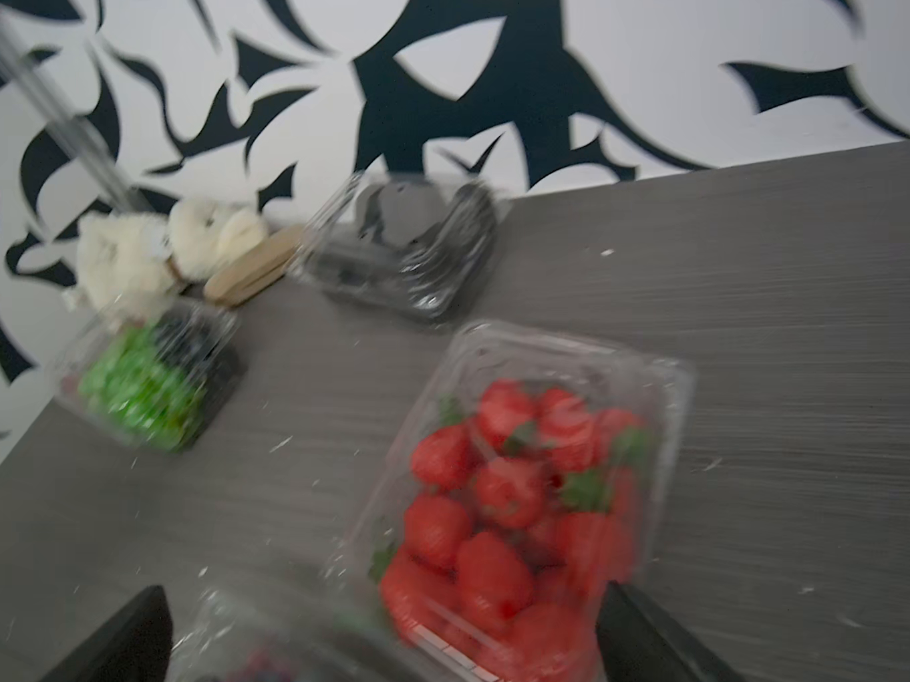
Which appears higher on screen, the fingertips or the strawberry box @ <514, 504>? the strawberry box @ <514, 504>
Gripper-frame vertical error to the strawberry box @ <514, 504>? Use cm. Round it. down by 10 cm
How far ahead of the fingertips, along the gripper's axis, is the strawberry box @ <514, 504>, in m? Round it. 0.13 m
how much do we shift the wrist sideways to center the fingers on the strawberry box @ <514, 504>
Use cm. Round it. right by 7 cm
